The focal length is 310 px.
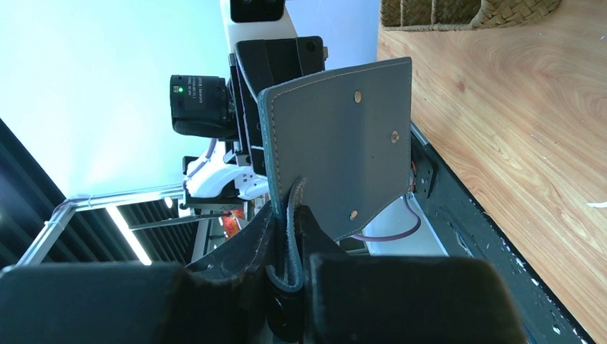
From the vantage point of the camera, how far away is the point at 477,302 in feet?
0.101

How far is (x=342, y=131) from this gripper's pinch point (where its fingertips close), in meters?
0.047

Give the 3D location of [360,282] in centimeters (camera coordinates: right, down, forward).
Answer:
(0.6, 1.2, 3.2)

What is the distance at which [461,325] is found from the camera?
0.097 ft

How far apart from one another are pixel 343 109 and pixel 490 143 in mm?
272

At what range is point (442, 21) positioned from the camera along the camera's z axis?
0.309m

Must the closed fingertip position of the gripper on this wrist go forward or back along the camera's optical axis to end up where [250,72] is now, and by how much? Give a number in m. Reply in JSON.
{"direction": "forward", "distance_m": 0.064}

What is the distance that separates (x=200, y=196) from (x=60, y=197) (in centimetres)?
239.7

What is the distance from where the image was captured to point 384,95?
172 mm

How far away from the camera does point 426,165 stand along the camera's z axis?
497 mm

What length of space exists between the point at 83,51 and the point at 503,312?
88.1 cm

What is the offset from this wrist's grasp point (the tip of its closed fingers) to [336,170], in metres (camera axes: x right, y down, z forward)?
(0.024, -0.018, 0.009)

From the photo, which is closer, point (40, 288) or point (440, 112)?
point (40, 288)

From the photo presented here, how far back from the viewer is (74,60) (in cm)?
69.8

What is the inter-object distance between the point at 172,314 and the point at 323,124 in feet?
0.382

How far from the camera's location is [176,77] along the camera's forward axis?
0.295 meters

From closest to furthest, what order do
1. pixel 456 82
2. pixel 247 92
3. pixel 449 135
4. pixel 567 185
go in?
pixel 247 92 < pixel 567 185 < pixel 456 82 < pixel 449 135

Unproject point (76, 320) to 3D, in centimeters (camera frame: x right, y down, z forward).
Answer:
(-2.2, 1.5, 3.0)

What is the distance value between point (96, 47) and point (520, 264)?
0.868 metres

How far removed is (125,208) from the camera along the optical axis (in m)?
3.219

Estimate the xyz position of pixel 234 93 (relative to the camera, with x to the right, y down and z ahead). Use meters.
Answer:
(-0.052, -0.061, 0.243)

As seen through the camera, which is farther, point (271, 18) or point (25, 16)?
point (25, 16)

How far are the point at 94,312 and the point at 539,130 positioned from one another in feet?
1.127

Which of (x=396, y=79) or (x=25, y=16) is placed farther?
(x=25, y=16)

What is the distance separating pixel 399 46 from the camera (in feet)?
1.855

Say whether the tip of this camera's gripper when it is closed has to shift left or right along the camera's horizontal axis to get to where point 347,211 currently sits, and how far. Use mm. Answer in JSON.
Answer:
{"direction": "right", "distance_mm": 32}

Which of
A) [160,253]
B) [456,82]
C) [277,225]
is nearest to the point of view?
[277,225]
